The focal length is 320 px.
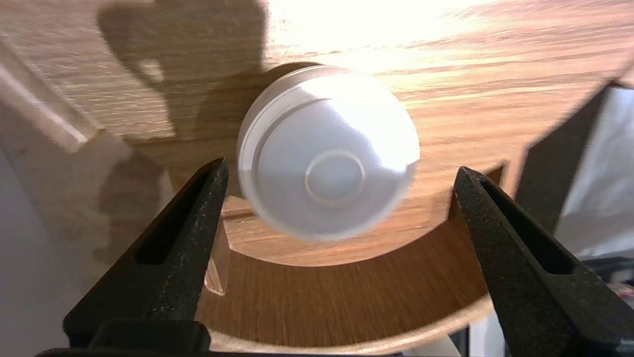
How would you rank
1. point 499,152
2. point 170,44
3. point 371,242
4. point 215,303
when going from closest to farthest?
point 170,44 → point 499,152 → point 215,303 → point 371,242

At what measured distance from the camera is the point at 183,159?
17.6cm

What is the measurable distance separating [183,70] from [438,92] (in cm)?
13.7

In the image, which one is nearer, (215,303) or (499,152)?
(499,152)

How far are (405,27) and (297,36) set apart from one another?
5.6 centimetres

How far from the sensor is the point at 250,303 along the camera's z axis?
0.30 m

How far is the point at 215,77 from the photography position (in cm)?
15.9

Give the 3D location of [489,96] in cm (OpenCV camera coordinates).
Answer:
(10.2, -5.0, 18.9)

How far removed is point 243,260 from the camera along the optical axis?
1.123 feet

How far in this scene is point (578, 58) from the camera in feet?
0.61

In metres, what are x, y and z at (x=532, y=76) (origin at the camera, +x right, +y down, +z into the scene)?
(0.126, -0.061, 0.188)

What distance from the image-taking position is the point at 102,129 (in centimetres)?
16.1

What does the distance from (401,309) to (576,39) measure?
254 mm

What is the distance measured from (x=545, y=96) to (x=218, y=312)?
28.7 centimetres

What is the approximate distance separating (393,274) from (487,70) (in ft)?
0.78

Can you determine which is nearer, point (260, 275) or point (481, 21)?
point (481, 21)

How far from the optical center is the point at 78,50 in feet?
0.47

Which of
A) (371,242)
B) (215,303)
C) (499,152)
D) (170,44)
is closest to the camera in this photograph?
(170,44)

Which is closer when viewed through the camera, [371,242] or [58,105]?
[58,105]

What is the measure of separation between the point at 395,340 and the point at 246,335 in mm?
132

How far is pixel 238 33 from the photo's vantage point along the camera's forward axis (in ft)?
0.49

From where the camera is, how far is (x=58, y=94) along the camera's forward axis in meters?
0.15

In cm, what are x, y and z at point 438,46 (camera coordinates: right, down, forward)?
(6.5, -7.2, 17.1)
